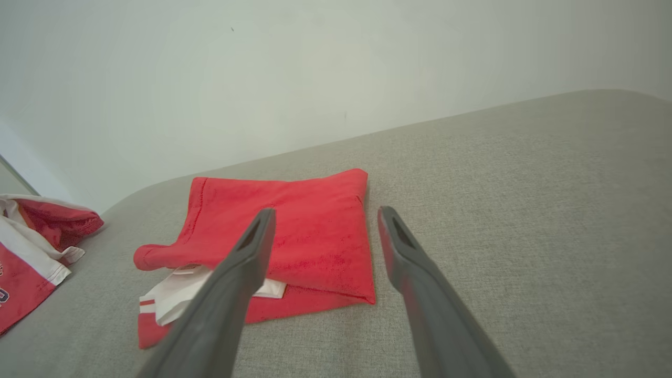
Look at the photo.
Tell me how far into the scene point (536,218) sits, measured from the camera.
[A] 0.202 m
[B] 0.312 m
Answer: [A]
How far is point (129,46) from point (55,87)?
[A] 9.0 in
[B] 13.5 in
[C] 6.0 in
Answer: [B]
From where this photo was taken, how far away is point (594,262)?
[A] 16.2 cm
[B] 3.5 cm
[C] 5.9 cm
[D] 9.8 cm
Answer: [A]
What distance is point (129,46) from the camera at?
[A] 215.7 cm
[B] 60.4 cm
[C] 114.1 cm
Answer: [B]
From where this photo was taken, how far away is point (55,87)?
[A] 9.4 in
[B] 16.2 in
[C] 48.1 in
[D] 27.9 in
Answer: [D]
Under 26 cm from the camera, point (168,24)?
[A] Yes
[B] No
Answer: [B]
